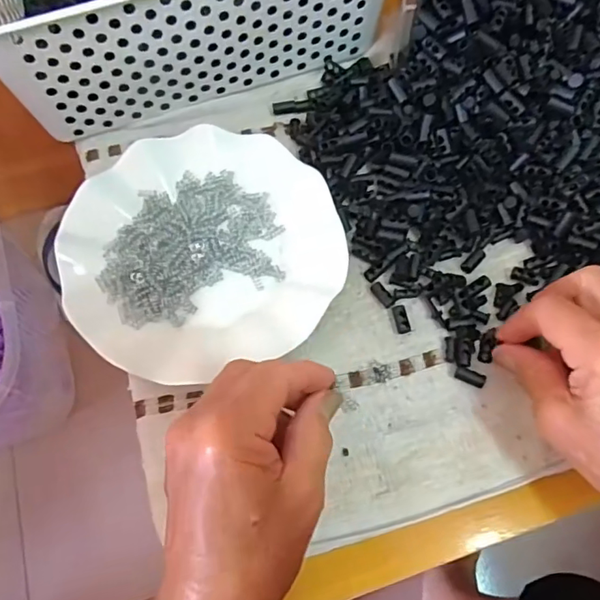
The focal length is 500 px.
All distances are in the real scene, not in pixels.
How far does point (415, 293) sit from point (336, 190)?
0.311 ft

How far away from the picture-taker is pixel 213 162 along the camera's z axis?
1.209 ft

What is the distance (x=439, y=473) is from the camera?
0.303 meters

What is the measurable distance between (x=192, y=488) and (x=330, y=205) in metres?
0.211

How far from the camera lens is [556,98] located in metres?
0.340

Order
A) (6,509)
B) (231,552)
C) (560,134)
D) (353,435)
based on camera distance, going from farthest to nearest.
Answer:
(6,509)
(560,134)
(353,435)
(231,552)

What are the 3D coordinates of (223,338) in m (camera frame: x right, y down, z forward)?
(-0.050, 0.025, 0.326)

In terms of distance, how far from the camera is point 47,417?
785mm

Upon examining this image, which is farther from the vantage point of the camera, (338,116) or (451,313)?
(338,116)

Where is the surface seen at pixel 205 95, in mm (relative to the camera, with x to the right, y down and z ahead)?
(-73, -159, 391)

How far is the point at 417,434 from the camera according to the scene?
31.3 centimetres

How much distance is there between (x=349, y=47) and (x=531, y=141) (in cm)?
16.0

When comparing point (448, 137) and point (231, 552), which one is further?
point (448, 137)

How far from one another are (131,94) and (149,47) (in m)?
0.043

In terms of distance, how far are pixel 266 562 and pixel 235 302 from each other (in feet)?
0.578

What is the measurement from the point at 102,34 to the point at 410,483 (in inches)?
13.16

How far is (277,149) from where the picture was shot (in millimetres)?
363

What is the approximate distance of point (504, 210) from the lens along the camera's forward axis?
1.144ft

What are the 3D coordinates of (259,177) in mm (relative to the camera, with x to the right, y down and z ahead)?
(-29, -89, 365)

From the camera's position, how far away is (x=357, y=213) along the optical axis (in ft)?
1.170

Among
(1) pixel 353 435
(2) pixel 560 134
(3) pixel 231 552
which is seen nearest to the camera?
(3) pixel 231 552

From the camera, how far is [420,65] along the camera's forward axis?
1.144ft
